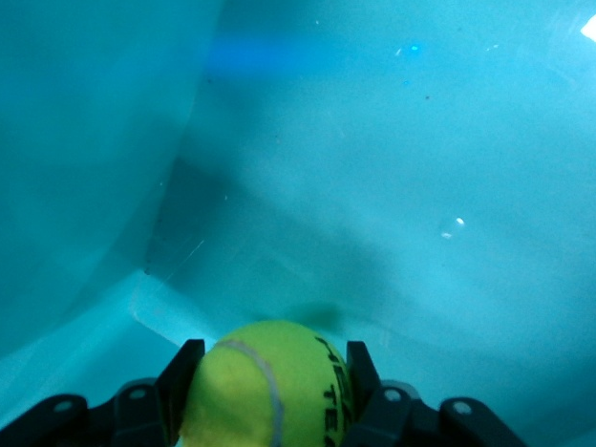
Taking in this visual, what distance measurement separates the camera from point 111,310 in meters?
0.20

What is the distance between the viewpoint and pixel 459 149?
0.13 meters

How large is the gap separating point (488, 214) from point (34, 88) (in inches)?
5.56

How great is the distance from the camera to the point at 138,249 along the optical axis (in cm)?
18.3

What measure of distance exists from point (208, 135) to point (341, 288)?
88mm

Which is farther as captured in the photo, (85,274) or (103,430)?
(85,274)

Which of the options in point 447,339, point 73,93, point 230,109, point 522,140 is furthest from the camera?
point 447,339

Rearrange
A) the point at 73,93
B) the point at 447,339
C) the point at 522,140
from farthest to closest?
the point at 447,339 → the point at 522,140 → the point at 73,93

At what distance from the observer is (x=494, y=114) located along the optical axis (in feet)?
0.39

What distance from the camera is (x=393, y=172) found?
137 mm

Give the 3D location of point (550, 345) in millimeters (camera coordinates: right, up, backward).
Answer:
(106, -51, -153)

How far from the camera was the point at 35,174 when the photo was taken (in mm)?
95

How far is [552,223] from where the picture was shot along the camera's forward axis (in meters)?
0.13

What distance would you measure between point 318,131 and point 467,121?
2.02 inches

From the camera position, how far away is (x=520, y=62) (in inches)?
4.35

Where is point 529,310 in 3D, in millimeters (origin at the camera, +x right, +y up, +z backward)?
(94, -36, -148)

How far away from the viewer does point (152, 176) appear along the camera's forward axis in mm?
151

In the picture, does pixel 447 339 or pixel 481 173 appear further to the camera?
pixel 447 339

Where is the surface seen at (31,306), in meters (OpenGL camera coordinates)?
(-0.092, -0.028, -0.127)

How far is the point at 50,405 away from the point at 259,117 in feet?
0.37

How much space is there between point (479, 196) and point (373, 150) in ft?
0.14

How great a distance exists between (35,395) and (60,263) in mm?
82

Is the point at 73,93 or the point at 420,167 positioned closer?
the point at 73,93
